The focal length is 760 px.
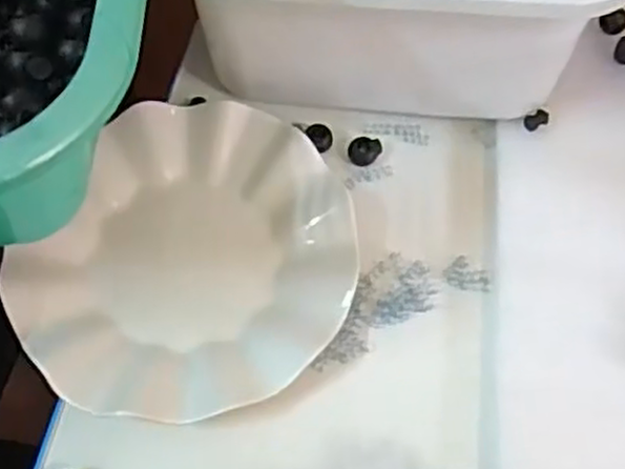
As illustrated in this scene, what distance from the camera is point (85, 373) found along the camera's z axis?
375 millimetres

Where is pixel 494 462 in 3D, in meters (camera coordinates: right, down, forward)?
(0.089, 0.111, 0.374)

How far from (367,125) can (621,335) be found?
0.190 meters

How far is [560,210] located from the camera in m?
0.444

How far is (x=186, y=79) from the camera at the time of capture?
19.20 inches

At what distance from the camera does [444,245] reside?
435 millimetres

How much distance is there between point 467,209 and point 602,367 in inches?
4.48

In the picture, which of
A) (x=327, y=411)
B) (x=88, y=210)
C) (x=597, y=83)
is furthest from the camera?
(x=597, y=83)

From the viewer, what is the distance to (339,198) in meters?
0.420

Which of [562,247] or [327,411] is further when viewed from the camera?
[562,247]

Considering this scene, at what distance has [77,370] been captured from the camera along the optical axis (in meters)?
0.374

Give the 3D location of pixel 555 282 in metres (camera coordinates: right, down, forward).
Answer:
(0.133, 0.026, 0.421)

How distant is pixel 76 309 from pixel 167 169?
9.9 cm

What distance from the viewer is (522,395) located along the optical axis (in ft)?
1.277

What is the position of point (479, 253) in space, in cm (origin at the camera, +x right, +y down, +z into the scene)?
(9.4, 1.1, 43.2)

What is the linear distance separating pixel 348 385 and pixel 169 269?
117 mm

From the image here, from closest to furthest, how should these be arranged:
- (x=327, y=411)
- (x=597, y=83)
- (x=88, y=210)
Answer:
(x=327, y=411), (x=88, y=210), (x=597, y=83)

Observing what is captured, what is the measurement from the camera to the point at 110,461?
37.3 cm

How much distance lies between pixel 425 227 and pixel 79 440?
219 millimetres

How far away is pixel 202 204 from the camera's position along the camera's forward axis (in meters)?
0.440

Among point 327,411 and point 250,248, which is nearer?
point 327,411

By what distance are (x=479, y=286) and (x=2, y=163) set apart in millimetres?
277

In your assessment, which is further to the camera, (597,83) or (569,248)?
(597,83)
